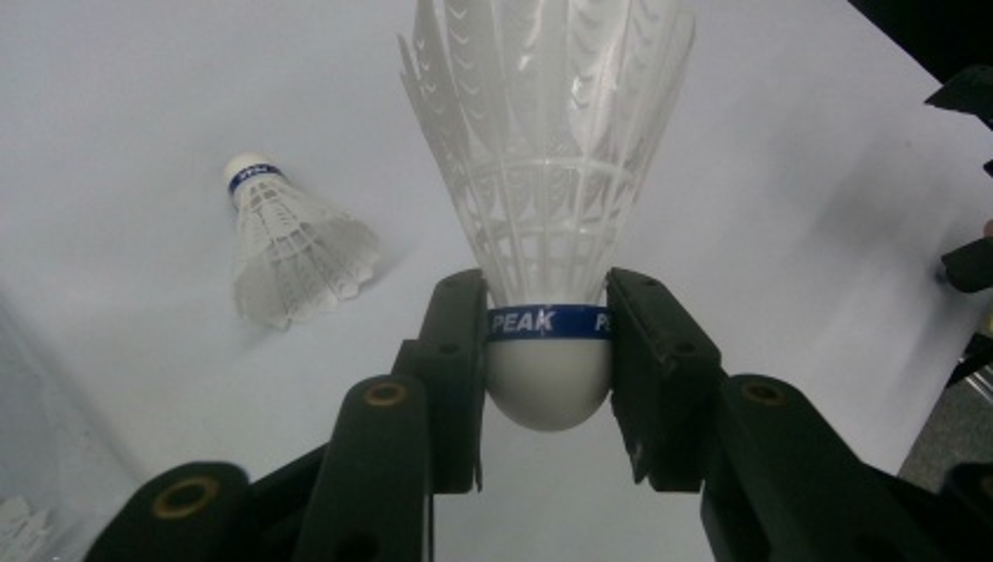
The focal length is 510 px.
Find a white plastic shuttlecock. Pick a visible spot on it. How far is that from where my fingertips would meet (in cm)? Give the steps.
Where the fingertips would meet: at (543, 310), depth ≈ 11.2 cm
White plastic shuttlecock: at (300, 230), depth ≈ 19.6 cm
Forward = object depth − fingertip depth = 19.6 − 11.2 = 8.4 cm
Right of the fingertips ≈ -8.6 cm
Down from the fingertips ≈ -2.6 cm
Total distance = √(forward² + right² + down²) = √(8.4² + (-8.6)² + (-2.6)²) = 12.3 cm
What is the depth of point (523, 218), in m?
0.07
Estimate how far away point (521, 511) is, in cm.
23.0
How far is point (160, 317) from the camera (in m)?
0.22
